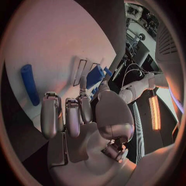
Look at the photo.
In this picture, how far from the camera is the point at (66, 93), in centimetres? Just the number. 12.7
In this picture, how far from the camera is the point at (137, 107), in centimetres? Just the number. 208.1
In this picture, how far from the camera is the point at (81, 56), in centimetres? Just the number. 9.6
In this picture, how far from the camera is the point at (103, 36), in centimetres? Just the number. 10.0
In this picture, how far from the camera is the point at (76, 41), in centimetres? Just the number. 6.7
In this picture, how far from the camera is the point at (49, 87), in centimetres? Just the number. 7.6
